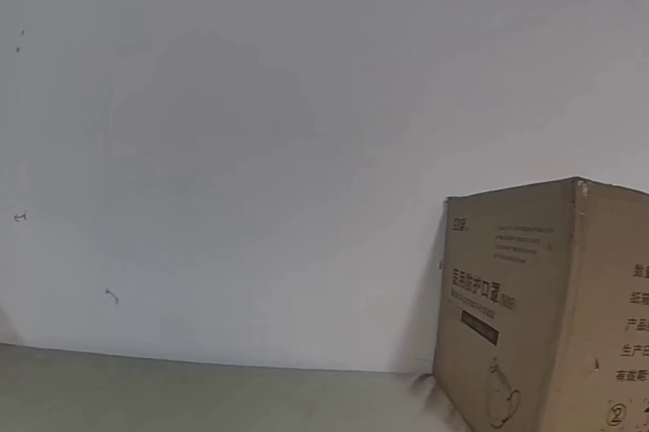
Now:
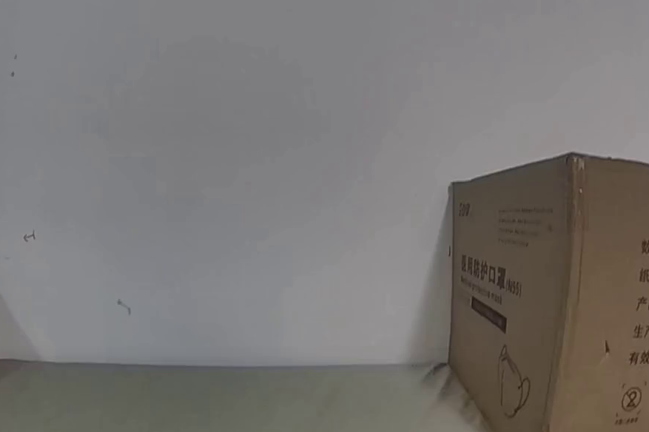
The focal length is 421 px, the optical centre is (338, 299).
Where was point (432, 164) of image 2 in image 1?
[430, 178]
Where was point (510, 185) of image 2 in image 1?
[510, 203]
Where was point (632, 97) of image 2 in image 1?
[627, 128]
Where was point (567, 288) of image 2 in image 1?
[563, 304]
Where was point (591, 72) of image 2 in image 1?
[590, 101]
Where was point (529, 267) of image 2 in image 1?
[525, 283]
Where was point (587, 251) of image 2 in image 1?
[585, 271]
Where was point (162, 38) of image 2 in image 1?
[173, 30]
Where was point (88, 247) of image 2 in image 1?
[79, 233]
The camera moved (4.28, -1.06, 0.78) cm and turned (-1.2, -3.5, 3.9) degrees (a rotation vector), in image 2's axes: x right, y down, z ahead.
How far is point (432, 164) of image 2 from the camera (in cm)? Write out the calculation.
Match in image 1: (430, 178)
Lens distortion: too large to triangulate
Depth ~ 106.4 cm
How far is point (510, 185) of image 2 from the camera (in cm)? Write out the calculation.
Match in image 1: (510, 203)
Lens distortion: too large to triangulate
Depth ~ 68.9 cm
